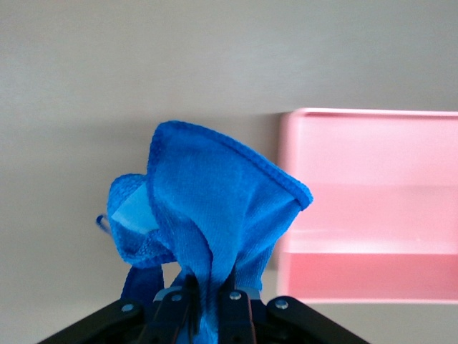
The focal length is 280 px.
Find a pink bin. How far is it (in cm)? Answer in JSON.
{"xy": [374, 239], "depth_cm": 43.7}
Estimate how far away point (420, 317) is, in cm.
47.9
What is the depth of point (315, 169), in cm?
40.4
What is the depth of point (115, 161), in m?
0.40
